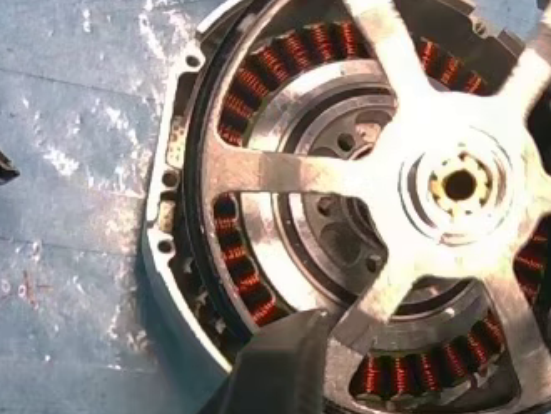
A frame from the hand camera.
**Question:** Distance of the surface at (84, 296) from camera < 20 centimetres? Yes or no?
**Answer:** Yes.

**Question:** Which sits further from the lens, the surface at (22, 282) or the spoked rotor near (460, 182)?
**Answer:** The surface at (22, 282).

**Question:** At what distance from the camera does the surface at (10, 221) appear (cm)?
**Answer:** 15.0 centimetres.

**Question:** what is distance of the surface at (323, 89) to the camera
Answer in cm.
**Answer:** 11.4 centimetres.

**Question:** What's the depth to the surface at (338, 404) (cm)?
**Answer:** 10.3 centimetres.

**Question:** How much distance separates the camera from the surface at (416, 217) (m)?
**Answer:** 0.096 metres.

